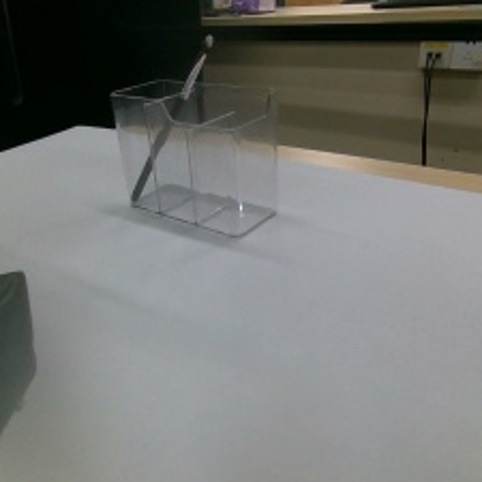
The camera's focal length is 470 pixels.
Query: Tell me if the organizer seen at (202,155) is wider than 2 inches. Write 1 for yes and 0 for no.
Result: 1
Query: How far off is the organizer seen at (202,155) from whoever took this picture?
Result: 339 millimeters
